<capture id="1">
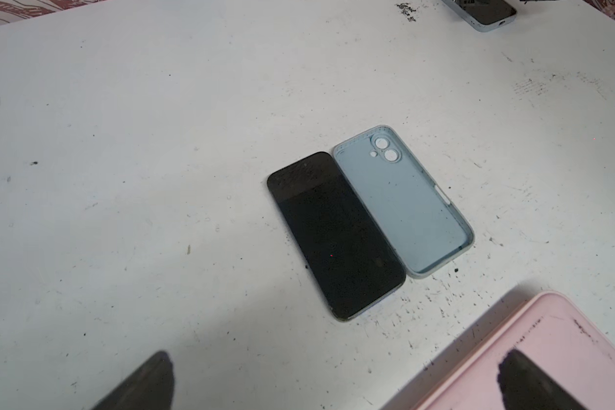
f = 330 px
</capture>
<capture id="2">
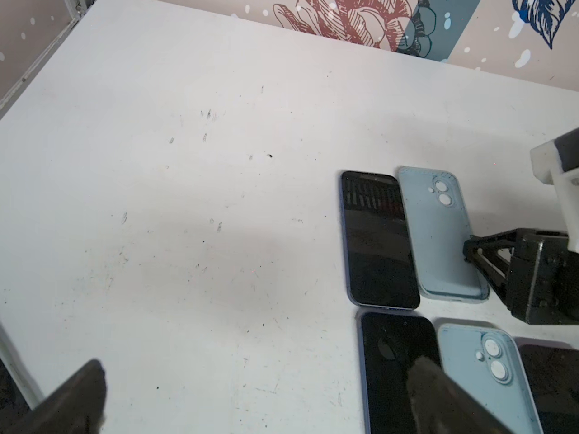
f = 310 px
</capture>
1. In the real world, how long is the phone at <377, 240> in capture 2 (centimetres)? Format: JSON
{"result_cm": 14.5}
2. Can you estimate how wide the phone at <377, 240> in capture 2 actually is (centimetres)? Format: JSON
{"result_cm": 7.4}
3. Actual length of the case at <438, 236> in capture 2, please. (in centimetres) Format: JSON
{"result_cm": 15.3}
